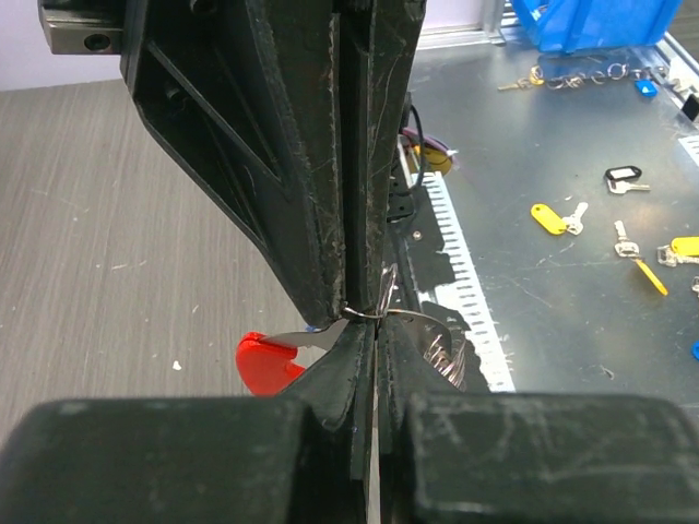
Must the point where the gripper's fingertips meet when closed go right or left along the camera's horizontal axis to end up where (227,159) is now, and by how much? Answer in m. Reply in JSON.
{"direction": "left", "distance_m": 0.040}

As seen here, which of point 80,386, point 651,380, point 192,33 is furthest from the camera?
point 80,386

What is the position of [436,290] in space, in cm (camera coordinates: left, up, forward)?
(-9.4, -3.1, 50.2)

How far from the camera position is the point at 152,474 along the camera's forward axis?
0.105 feet

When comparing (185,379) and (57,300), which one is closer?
(185,379)

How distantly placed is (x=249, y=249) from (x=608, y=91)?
57.4 cm

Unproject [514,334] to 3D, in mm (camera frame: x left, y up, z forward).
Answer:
(-168, -73, 466)

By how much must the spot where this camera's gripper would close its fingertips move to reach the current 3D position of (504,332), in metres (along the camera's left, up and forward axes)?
(-0.149, -0.053, 0.319)

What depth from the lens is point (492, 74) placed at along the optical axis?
2.370 feet

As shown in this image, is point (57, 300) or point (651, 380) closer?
point (651, 380)

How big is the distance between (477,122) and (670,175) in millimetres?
259

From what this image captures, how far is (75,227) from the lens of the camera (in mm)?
591

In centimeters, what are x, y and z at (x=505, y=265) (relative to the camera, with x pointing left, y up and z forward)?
(-17.4, -0.4, 51.4)

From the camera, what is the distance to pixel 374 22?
3.84 inches

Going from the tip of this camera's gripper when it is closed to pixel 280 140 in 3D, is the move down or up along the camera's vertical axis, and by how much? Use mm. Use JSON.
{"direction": "up", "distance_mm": 45}

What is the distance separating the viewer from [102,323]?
1.671 feet

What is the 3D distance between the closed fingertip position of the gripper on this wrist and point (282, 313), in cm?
36.2

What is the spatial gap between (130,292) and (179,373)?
122mm

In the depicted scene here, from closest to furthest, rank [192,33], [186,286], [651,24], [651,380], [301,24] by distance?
[301,24] < [192,33] < [651,380] < [186,286] < [651,24]

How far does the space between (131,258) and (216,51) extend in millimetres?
499

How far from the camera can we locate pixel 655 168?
0.585 meters

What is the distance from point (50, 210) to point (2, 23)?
0.325m

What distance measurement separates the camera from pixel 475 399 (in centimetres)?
3.4

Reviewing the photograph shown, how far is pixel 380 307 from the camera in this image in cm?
13.1

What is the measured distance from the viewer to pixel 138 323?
0.506 metres

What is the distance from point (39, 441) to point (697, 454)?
4.6 centimetres

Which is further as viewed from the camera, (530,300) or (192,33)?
(530,300)
